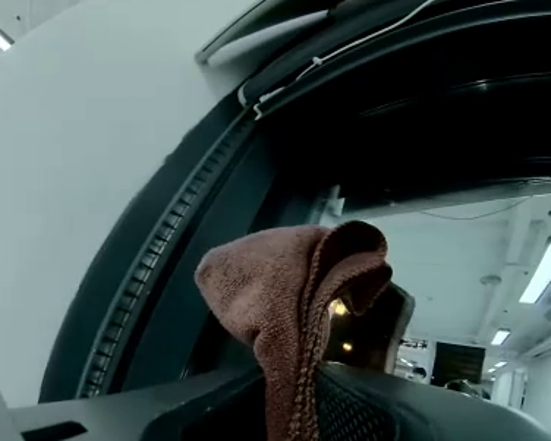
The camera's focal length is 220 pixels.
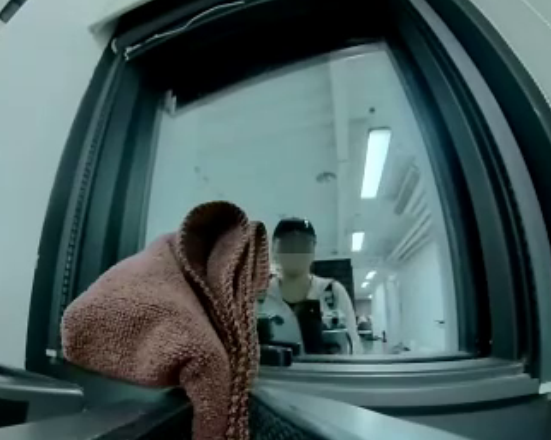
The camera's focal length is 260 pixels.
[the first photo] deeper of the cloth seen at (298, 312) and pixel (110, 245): pixel (110, 245)
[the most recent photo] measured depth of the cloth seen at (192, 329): 8.0 centimetres
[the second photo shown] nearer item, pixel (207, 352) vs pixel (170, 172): pixel (207, 352)
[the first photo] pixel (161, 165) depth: 25.2 centimetres
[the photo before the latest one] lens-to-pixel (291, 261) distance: 10.1 centimetres
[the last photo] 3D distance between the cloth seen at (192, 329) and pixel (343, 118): 243.2 centimetres
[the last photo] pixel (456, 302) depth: 39.8 centimetres
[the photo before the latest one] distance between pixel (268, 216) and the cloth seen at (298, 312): 21.6 centimetres
